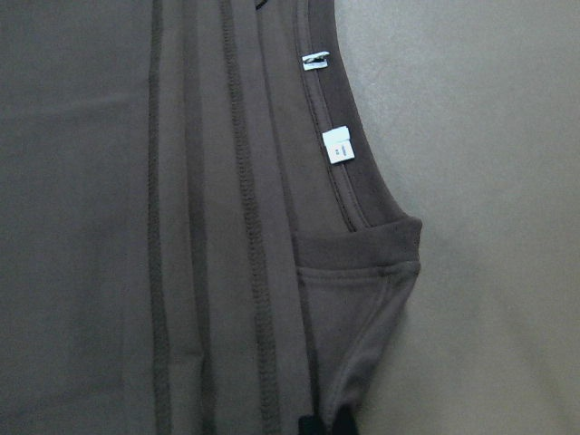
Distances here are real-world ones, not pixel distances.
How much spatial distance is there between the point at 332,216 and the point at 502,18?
15.3 centimetres

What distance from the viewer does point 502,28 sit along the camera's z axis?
0.233 metres

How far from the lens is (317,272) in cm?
19.3

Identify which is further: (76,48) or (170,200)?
(76,48)

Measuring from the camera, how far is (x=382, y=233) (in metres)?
0.195

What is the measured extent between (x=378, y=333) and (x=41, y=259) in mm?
164

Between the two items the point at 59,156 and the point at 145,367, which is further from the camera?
the point at 59,156

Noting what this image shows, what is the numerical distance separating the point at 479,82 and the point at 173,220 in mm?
175

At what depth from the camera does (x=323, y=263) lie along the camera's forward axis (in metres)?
0.194

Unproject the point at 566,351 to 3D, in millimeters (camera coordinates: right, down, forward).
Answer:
(115, 57, 175)

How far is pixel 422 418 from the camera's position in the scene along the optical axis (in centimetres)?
17.0

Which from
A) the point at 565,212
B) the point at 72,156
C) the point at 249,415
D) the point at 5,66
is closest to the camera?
the point at 249,415

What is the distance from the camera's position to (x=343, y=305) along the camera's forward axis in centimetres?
18.7

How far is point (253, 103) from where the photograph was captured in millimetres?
226

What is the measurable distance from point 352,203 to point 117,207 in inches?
4.61

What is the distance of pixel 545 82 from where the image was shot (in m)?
0.219

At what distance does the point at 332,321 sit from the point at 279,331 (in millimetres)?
24

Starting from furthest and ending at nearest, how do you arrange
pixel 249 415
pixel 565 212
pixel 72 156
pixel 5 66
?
pixel 5 66, pixel 72 156, pixel 565 212, pixel 249 415

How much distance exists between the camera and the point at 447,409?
171mm

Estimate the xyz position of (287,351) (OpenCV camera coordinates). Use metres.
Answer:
(-0.001, 0.058, 0.181)

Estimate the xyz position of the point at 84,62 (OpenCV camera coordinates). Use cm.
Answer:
(-12.1, -9.0, 24.5)

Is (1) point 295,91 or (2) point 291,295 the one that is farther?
(1) point 295,91

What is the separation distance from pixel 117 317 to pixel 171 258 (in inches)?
1.40
